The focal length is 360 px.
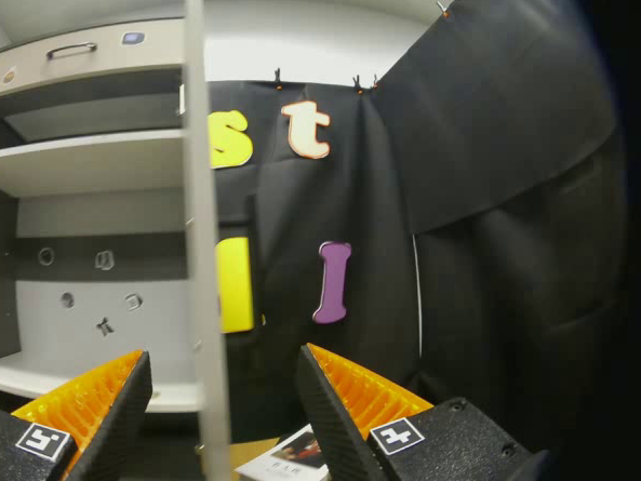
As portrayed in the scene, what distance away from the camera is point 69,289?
0.61 m

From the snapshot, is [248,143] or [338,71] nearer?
[248,143]

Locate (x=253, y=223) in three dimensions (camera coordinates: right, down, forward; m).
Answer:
(-0.196, -0.057, 0.992)

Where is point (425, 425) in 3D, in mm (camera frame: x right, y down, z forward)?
(36, 60, 84)

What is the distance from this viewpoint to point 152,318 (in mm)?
648

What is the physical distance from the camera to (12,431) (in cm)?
4.8

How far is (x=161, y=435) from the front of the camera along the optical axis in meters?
0.63

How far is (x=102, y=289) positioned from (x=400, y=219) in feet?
3.44

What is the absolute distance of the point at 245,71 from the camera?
3.684 feet

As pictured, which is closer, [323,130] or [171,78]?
[171,78]

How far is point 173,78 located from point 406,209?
3.390 ft

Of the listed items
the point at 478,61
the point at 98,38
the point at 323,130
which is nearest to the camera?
the point at 98,38

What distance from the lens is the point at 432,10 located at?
183.6cm

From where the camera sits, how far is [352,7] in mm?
1803

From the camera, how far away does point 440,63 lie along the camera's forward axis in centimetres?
103.5

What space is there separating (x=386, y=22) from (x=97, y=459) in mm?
2554

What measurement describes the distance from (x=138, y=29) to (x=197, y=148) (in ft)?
1.62

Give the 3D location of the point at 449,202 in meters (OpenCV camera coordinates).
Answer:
(0.461, -0.138, 1.143)

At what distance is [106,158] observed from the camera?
46.8 centimetres

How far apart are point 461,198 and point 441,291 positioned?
1.238 ft

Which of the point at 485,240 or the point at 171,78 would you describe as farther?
the point at 485,240

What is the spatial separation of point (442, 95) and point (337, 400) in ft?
4.06

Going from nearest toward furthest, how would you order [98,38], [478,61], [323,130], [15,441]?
[15,441]
[98,38]
[478,61]
[323,130]
